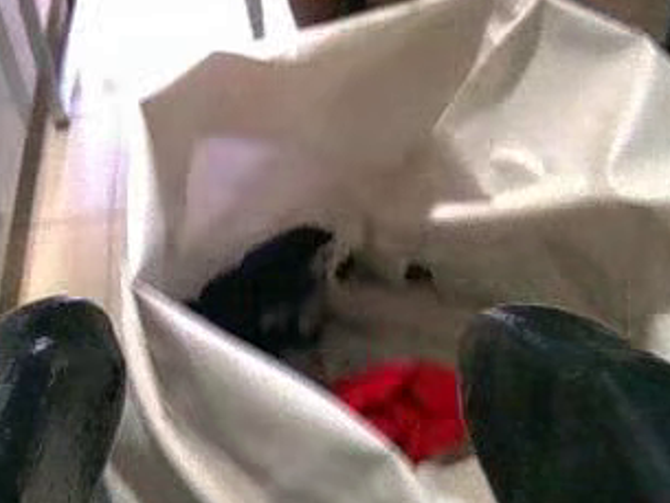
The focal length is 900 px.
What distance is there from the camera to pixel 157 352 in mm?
380

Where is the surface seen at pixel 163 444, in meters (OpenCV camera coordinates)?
(-0.076, 0.086, 0.390)

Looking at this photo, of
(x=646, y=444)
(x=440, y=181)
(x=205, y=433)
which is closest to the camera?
(x=646, y=444)

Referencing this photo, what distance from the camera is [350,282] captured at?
0.719m

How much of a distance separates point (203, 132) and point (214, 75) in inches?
1.28

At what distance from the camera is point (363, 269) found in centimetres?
71.9

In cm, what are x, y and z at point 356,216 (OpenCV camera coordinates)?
(1.5, -2.5, 67.1)

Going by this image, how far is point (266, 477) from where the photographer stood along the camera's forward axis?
1.217 ft

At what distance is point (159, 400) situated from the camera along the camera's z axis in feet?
1.286

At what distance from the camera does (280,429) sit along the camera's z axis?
362 millimetres

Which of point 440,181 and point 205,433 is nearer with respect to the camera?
point 205,433

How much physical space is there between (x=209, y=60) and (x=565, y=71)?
21.1 cm

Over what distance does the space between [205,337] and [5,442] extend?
0.308 meters

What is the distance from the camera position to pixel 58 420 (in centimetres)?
7.4

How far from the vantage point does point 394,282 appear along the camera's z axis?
0.724m

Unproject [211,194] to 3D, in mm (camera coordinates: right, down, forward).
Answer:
(-73, -33, 524)

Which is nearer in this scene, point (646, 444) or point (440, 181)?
point (646, 444)

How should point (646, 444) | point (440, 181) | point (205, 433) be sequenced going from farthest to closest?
point (440, 181)
point (205, 433)
point (646, 444)

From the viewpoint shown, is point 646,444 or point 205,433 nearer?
point 646,444

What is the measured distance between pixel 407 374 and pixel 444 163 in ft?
0.480

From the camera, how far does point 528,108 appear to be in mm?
557

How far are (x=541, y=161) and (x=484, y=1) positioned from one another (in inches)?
3.96

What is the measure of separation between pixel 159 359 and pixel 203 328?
0.027 meters
